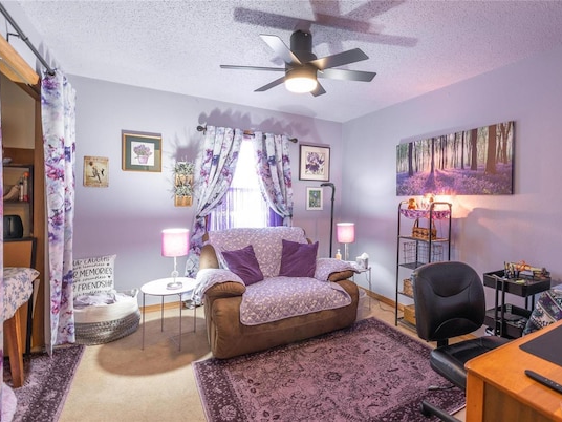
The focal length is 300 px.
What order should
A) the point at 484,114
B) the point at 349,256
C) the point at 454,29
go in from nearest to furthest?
the point at 454,29 < the point at 484,114 < the point at 349,256

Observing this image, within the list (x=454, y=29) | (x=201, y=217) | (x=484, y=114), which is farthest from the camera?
(x=201, y=217)

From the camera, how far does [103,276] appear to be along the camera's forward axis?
3290 millimetres

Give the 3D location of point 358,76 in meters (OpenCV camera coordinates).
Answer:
(0.60, -1.03, 2.29)

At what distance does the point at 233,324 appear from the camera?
96.8 inches

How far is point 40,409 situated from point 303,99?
3.59m

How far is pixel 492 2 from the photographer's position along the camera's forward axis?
1.79 meters

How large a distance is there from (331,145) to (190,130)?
2.09 metres

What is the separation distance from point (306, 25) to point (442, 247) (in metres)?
2.56

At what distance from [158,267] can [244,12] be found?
2843mm

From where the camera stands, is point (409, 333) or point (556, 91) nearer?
point (556, 91)

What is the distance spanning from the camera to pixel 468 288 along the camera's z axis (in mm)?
1883

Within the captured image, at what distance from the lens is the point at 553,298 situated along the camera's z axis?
75.8 inches

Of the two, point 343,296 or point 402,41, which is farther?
point 343,296

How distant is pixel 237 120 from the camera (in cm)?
404

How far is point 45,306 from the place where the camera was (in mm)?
2600

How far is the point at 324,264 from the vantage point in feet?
10.6

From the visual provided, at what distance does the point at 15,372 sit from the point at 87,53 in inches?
99.7

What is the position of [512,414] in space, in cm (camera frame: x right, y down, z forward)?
(75, 65, 93)

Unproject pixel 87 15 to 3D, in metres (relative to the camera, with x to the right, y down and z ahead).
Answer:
(-1.33, -1.36, 2.19)

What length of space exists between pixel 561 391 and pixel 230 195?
3.60 m

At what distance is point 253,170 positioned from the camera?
4181mm
